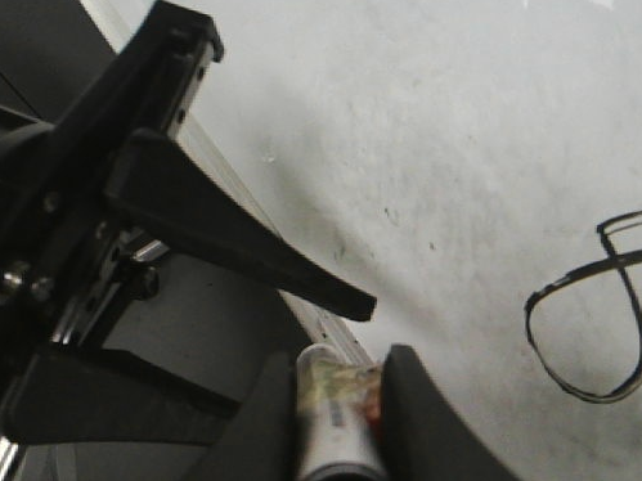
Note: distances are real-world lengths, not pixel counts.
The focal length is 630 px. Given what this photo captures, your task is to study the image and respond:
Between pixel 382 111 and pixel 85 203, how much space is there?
125 mm

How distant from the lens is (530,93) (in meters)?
0.20

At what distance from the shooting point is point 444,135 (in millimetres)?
229

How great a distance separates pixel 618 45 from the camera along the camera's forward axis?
0.589ft

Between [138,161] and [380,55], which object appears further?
[380,55]

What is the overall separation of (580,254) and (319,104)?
0.13m

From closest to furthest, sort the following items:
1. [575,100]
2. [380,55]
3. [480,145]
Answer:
[575,100]
[480,145]
[380,55]

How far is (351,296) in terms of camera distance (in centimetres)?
16.3

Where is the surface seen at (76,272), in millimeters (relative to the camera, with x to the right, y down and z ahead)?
(-67, 9, 174)

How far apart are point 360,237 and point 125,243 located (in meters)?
0.10

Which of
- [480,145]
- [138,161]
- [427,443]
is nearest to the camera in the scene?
[427,443]

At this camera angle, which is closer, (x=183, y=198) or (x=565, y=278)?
(x=183, y=198)

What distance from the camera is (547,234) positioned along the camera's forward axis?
0.667 feet

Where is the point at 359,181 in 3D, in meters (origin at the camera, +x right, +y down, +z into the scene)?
(0.016, -0.025, 0.267)

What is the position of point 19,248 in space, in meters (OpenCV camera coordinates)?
(-0.075, 0.002, 0.160)

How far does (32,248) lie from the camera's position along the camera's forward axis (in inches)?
6.49

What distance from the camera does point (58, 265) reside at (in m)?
0.17

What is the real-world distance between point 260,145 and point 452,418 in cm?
24.9

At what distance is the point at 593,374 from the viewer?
19.7cm

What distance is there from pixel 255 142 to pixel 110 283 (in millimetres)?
141

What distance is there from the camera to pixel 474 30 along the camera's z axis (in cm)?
21.5

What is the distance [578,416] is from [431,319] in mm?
63

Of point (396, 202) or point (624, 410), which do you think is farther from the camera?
point (396, 202)
